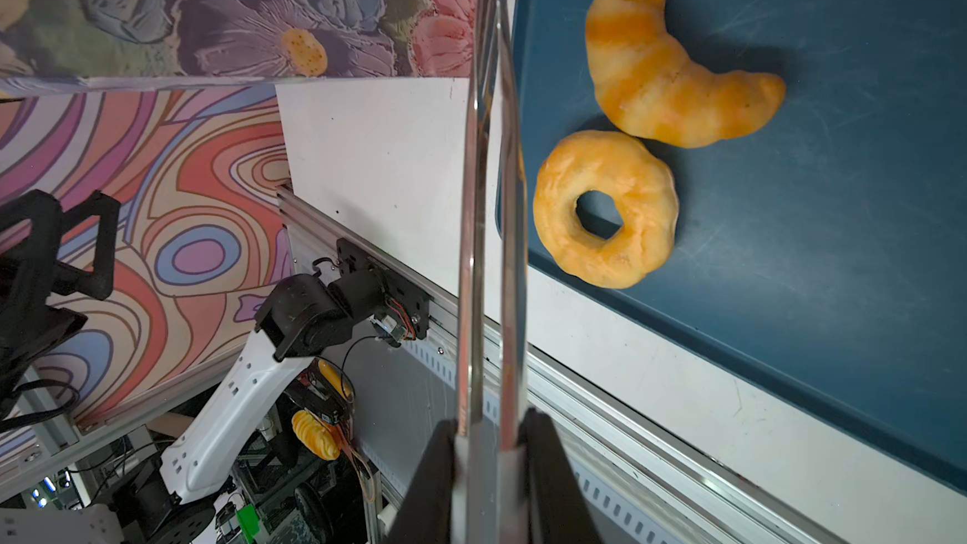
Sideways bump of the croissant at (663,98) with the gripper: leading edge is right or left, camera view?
Right.
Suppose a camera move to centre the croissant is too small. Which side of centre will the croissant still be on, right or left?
Right.
